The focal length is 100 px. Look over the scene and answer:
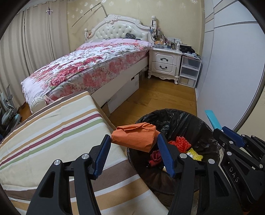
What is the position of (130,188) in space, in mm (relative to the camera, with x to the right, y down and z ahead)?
(-5, 111, 115)

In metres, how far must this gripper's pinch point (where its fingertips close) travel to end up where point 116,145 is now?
0.056

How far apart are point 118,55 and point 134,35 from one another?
1168 millimetres

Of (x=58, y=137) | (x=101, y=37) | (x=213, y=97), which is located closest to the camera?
(x=58, y=137)

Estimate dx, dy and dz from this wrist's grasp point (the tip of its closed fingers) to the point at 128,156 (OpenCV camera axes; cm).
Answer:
(-1.3, 7.2, 9.3)

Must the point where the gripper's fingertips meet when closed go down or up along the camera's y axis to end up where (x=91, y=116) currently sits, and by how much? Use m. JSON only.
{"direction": "up", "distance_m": 0.022}

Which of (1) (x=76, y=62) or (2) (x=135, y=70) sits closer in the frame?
(1) (x=76, y=62)

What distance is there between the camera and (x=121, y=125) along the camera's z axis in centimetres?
101.5

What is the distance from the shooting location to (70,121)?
21.0 centimetres

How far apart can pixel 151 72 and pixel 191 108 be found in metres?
0.910

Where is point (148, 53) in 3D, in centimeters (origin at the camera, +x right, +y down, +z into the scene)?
(24.1, -93.0, 145.5)

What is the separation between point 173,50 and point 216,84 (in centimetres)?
107.9

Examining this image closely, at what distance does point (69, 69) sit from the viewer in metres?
0.527

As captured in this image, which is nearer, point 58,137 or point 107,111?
point 58,137

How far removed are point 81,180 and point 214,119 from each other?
0.201 metres

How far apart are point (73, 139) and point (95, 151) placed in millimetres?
130

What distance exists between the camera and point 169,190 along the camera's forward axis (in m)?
0.165

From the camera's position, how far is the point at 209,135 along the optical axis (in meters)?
0.254

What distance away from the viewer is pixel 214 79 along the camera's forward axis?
66.6 centimetres

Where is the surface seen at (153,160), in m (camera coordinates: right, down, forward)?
(0.059, 0.149, 0.278)

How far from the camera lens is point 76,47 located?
230.5 cm

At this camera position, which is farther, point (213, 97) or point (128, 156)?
point (213, 97)

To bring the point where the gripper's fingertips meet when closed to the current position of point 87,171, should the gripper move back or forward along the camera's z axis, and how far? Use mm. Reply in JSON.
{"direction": "back", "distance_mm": 72}

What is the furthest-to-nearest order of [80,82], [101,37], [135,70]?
[101,37] > [135,70] > [80,82]

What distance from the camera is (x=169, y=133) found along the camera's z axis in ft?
1.050

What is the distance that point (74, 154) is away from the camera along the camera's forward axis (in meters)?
0.151

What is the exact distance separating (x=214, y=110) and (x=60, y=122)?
88.3 cm
